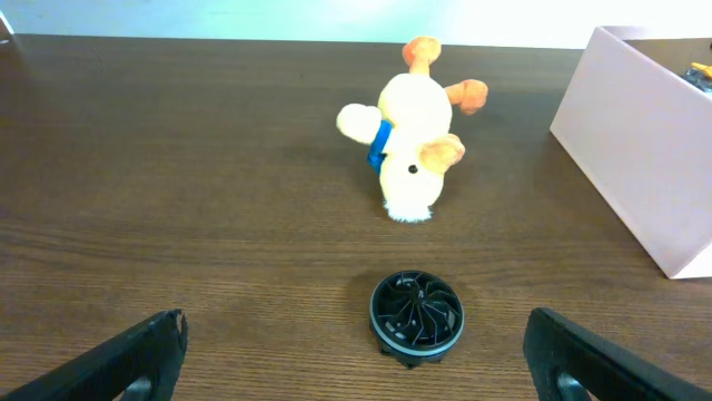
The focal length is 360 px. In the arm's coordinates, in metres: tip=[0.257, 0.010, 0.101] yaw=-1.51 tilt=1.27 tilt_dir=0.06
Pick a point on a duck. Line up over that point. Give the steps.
Duck: pixel (412, 140)
Spot straight below the gripper: below the picture
Gap right in the picture ≈ 0.041 m
Gap up in the picture ≈ 0.178 m
Picture right, in the arm's axes = (cos(yaw), sin(yaw)) = (cos(-1.51), sin(-1.51)) = (0.061, -0.998)
Picture up, in the arm's axes = (-sin(yaw), cos(yaw)) = (0.998, 0.061)
Move = gap right × picture right + gap up × picture up = 0.041 × (0.061, -0.998) + 0.178 × (0.998, 0.061) = (0.180, -0.030) m
Target = tip + move = (0.257, 0.010) + (0.180, -0.030) = (0.437, -0.020) m
Length of the move = √(0.180² + (-0.030)²) = 0.182 m
Lined up before moving (within 0.02 m)? 0.182 ≥ 0.02, so no
